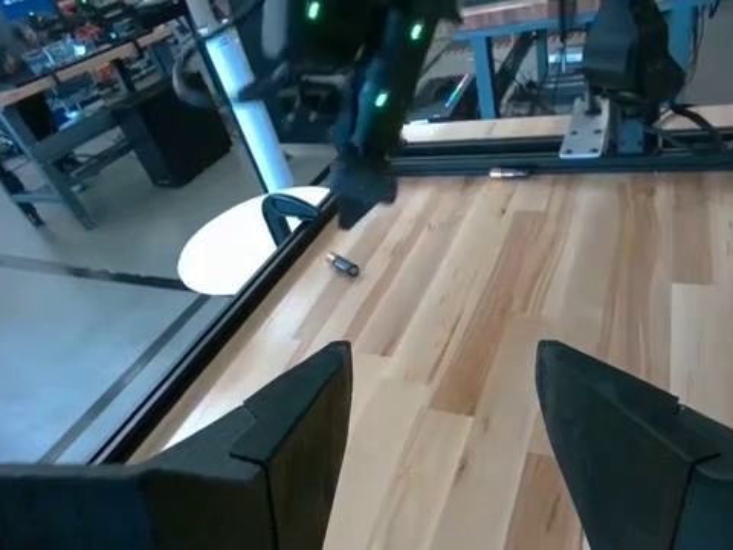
### how far away is the point at (723, 384) from the camera in this shot
Measure in m. Tell me briefly.
0.328 m from the camera.

### how far away is the point at (561, 127) from the camera in this shot
Measure in m. Tell me briefly.
0.691 m from the camera.

### how far away is the point at (11, 184) from the camera in this shot
Measure in m. Tell me briefly.
3.624 m from the camera.

### how far away is the point at (71, 156) from the camera in this shot
Measure in m. Tell me briefly.
3.695 m from the camera.

### how far away is the point at (535, 352) from the camera in this shot
Measure in m. Tell me briefly.
0.400 m from the camera.

### how far away is the point at (684, 115) from the camera in this shot
Measure in m. Tell me briefly.
0.566 m from the camera.

### Tell me how far into the scene the point at (287, 497) sits, measured from the camera. Measure in m. Tell me briefly.
Around 0.066 m.

